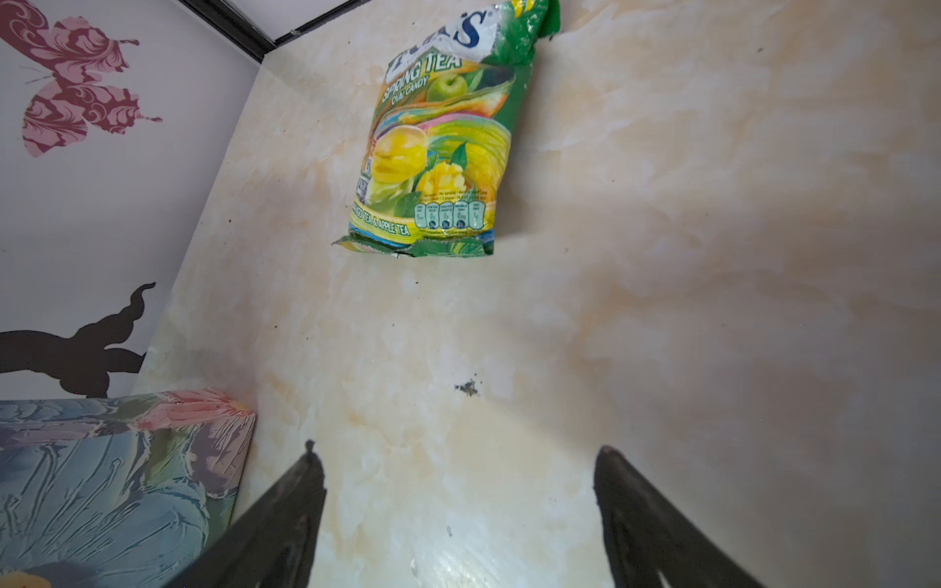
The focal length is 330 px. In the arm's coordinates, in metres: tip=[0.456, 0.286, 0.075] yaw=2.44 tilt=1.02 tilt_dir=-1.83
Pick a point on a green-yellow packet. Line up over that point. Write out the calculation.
Green-yellow packet: pixel (442, 153)
Spot straight below the gripper: (532, 454)
Error right in the image ≈ -0.017 m
Error up in the image ≈ 0.132 m
Image right, in the arm's axes = (cos(yaw), sin(yaw)) = (cos(2.44), sin(2.44)) = (-0.764, 0.645)
Image up, in the arm's axes = (-sin(yaw), cos(yaw)) = (-0.645, -0.764)
Move = error right × image right + error up × image up = -0.017 × (-0.764, 0.645) + 0.132 × (-0.645, -0.764) = (-0.072, -0.112) m
Goal = tip + move = (0.456, 0.286) + (-0.072, -0.112) = (0.384, 0.174) m
Distance to move = √((-0.072)² + (-0.112)²) = 0.133 m
Lined up before moving (within 0.02 m)? 0.133 ≥ 0.02, so no
